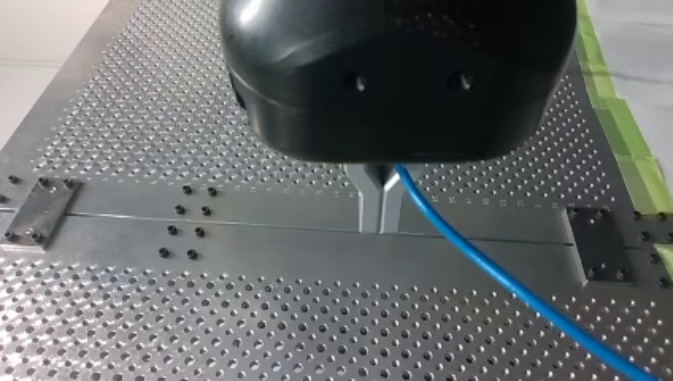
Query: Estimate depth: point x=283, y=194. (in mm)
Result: Approx. 577 mm.
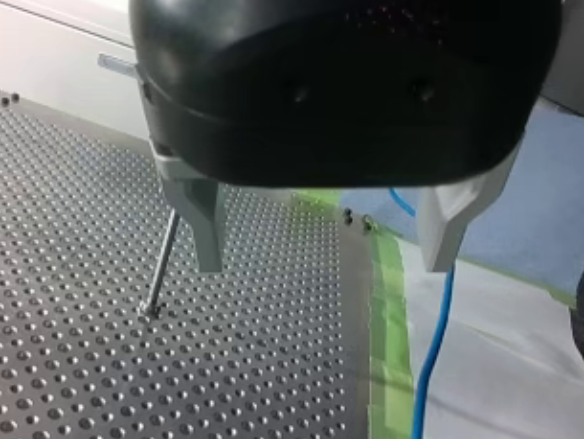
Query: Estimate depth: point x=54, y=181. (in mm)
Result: Approx. 636 mm.
